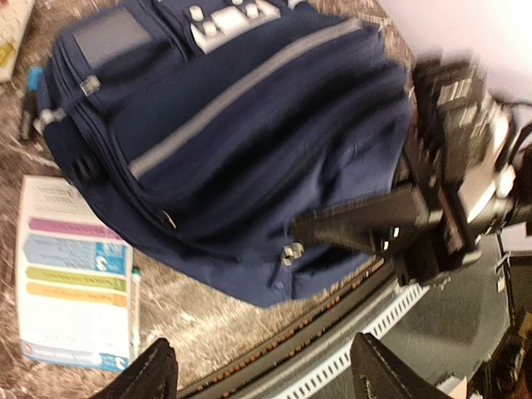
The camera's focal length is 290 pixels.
> Which side of the fingers is the bag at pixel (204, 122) on, and how far over? Use a full sentence.
The lateral shift required before the jaws line up with the bag is 0.040 meters left.
> For the hand to aim right at the zipper slider at pixel (91, 85), up or down according to its camera? Use a full sentence.
Going by the hand-eye camera, the hand must shift toward the zipper slider at pixel (91, 85) up.
> Is the gripper more to the left than the zipper slider at pixel (91, 85) is?
No.
> Determine the axial distance between the fingertips and the booklet. Use a full sentence.
The along-axis distance from the fingertips to the booklet works out to 0.162 meters.
> I need the approach-axis distance from the fingertips to the bag. Use a full sentence.
To be level with the bag, the gripper must still advance 0.126 meters.
> Is the booklet left or right of the gripper, and by how much? Use a full sentence.
The side offset from the fingertips to the booklet works out to 0.216 meters left.
> To aim at the bag, must I shift up or down in what my camera sees? Use a full sentence.
To point straight at the bag, the robot's hand shifts in its camera picture up.
